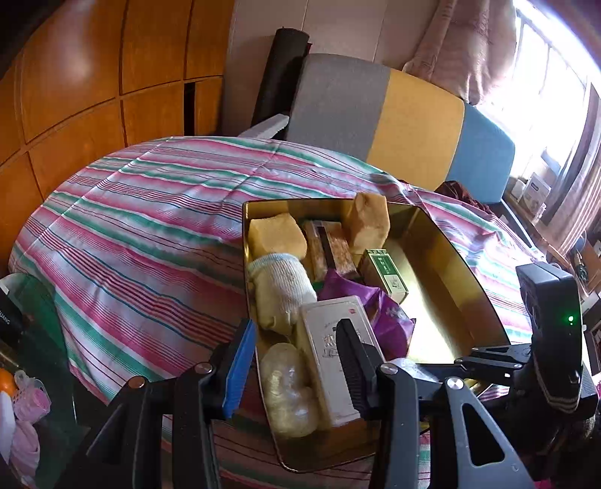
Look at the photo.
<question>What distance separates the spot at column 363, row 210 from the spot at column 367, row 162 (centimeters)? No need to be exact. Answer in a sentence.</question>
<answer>From the spot at column 363, row 210 to the spot at column 367, row 162 it is 80 cm.</answer>
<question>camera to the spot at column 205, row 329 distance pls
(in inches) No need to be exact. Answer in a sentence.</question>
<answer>Along the camera's viewing axis, the spot at column 205, row 329 is 8 in out.</answer>
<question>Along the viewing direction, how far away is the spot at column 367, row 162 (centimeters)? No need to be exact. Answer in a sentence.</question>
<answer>Seen from the camera, the spot at column 367, row 162 lies at a depth of 92 cm.</answer>
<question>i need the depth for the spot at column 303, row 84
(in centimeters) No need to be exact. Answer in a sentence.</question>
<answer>The depth of the spot at column 303, row 84 is 80 cm.</answer>
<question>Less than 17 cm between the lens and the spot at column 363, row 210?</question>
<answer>nope</answer>
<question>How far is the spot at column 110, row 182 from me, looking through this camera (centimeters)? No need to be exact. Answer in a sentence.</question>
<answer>From where the picture was taken, the spot at column 110, row 182 is about 37 cm away.</answer>
